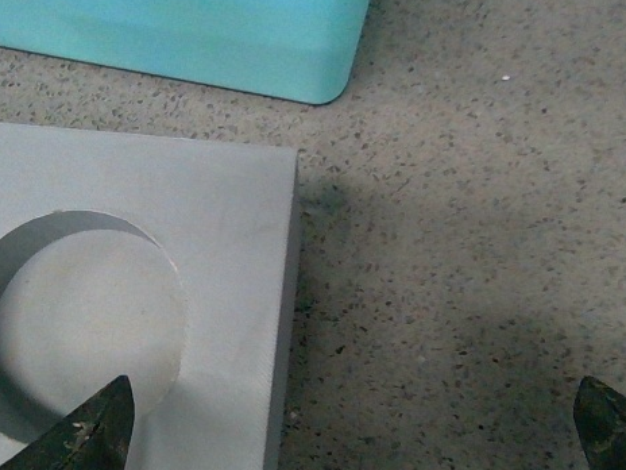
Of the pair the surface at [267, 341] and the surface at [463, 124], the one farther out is the surface at [463, 124].
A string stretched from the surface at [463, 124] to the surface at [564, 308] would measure 3 in.
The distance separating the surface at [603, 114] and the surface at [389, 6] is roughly 4 in.
